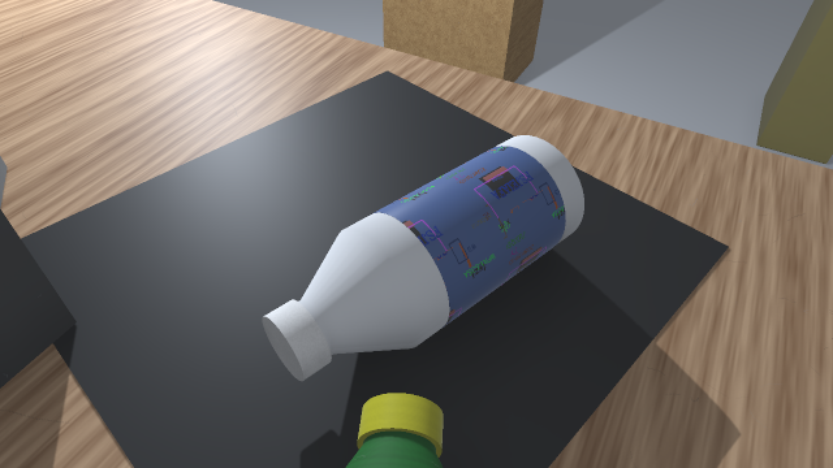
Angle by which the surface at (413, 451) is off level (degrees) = 33
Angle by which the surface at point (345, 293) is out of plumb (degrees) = 56
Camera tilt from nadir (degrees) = 46
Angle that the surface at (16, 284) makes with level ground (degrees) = 90
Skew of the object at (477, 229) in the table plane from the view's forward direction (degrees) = 48
